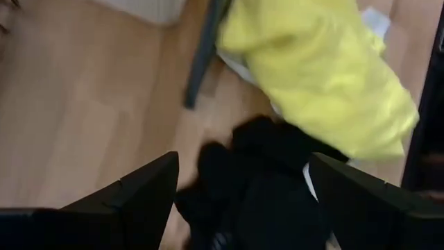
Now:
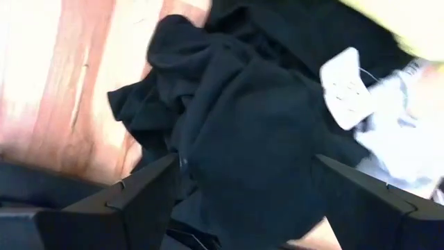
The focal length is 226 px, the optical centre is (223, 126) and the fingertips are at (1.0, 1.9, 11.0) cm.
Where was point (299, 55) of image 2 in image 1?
[290, 165]
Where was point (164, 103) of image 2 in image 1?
[212, 201]
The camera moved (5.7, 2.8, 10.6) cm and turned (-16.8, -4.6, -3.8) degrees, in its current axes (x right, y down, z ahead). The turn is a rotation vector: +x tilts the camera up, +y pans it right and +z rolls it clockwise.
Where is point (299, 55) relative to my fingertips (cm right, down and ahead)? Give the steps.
Match in image 1: (290, 165)
Lens distortion: small
Corrected for the turn = (290, 165) rotated by (16.8, 4.6, 3.8) degrees = (309, 103)
Shift in y = 103 - 55 = 48 px
Pixels from centre = 103 - 126 = -23 px
Depth = (focal length * move down - pixels from centre * move ahead) / shift = (226 * 2.8 - (-23) * 10.6) / 48 = (632.8 - (-243.8)) / 48 = 876.6 / 48 = 18.3 cm
Right of the camera = (x - centre x) * depth / focal length = (299 - 223) * 18.3 / 226 = 6.2 cm
Down from the camera = (y - centre y) * depth / focal length = (55 - 126) * 18.3 / 226 = -5.7 cm
From the fingertips = (right, down, depth) - fingertips = (6.2, -5.7, 18.3) - (1.0, 1.9, 11.0) = (5.2, -7.6, 7.3) cm
Between the fingers? no
